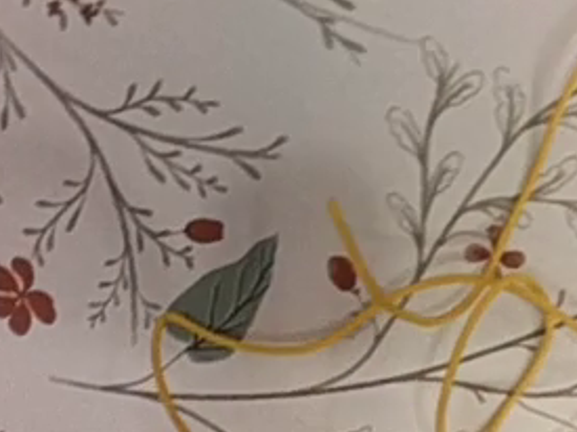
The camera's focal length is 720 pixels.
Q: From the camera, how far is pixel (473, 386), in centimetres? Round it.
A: 15 cm
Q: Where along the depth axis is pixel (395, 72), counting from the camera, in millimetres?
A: 148 mm
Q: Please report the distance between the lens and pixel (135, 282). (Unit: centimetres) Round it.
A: 16 cm
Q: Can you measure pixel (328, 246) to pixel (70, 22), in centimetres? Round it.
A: 8 cm
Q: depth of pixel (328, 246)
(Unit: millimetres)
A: 153 mm
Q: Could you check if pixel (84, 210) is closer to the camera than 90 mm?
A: no
